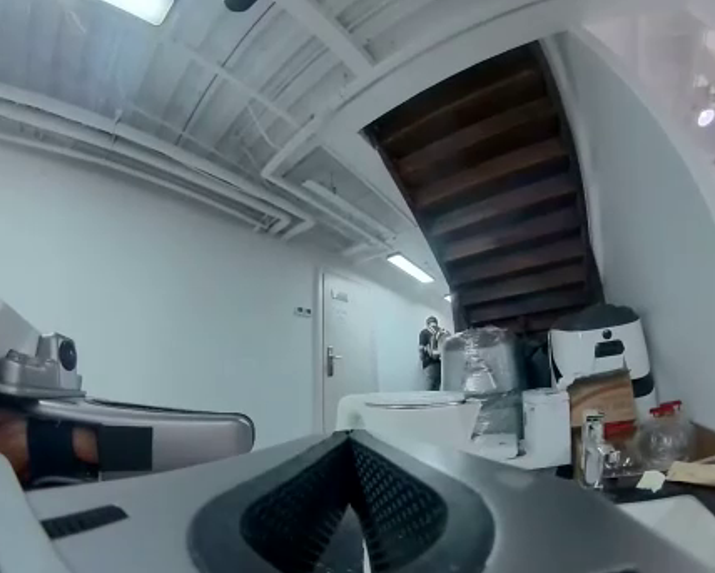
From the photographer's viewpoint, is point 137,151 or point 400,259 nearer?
point 137,151

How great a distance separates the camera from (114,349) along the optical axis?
1.32 meters

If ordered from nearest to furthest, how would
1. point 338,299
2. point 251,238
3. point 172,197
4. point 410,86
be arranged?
point 410,86
point 172,197
point 251,238
point 338,299

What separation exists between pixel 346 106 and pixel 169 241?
5.662ft

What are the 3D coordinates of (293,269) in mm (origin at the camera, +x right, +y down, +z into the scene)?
(-708, -192, 2738)

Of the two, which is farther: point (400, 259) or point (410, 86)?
point (400, 259)

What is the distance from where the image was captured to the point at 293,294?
2658 mm

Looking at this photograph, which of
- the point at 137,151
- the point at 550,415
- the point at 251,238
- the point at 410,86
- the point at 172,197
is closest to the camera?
the point at 550,415

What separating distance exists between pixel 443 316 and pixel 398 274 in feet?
5.54

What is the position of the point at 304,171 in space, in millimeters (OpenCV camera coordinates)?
(-473, -1064, 2210)

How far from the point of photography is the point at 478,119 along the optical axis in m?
1.51

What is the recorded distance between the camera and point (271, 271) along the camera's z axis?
99.06 inches

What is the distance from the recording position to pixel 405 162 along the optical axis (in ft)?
6.09

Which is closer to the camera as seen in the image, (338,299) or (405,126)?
(405,126)

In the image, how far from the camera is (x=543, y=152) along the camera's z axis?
1.43 m

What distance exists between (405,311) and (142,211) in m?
3.98

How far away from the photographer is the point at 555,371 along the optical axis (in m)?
1.28

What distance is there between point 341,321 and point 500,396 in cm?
207.8

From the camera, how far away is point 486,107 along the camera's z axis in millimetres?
1418

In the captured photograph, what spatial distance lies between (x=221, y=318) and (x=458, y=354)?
6.335ft

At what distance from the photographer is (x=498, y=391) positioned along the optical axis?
139.1 cm

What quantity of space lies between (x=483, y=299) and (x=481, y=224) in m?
0.81

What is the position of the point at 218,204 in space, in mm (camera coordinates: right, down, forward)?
(-1271, -777, 2112)
